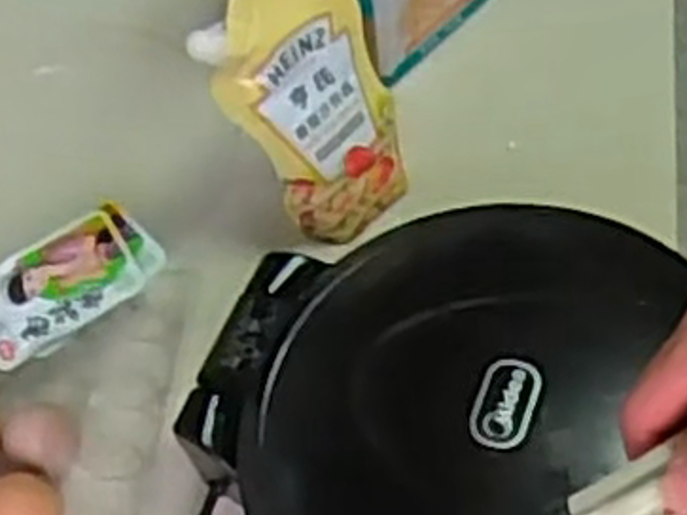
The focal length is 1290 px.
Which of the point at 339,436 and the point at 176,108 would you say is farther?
the point at 176,108

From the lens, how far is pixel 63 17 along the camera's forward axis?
1002 millimetres

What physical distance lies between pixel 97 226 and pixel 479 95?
12.04 inches

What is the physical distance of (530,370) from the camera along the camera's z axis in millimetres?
662

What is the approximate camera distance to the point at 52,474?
2.477 feet

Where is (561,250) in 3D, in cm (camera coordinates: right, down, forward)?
(12.3, -0.4, 72.0)

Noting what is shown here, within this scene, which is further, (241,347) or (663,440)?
(241,347)

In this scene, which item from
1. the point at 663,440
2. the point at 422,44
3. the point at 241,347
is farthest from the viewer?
the point at 422,44

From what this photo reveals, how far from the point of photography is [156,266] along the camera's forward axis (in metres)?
0.822

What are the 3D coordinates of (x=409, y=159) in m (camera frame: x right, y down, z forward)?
(0.045, -0.066, 0.875)

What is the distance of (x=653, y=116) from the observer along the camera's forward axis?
41.35 inches

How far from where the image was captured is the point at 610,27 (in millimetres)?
1039

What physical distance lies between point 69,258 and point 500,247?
0.276m

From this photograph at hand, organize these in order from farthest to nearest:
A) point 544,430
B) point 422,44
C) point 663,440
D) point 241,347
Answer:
point 422,44, point 241,347, point 544,430, point 663,440

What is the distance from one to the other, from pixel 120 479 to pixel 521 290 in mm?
268

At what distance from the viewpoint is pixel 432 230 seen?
0.755 m

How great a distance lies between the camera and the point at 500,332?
67.9 centimetres

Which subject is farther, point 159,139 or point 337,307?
point 159,139

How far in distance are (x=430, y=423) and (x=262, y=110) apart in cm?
22.9

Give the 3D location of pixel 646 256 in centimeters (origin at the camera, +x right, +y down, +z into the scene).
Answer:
(16.9, -0.1, 70.8)

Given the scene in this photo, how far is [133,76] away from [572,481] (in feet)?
1.610

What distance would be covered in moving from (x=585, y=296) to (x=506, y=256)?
0.187 ft

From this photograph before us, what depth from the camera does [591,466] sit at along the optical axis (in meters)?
0.637
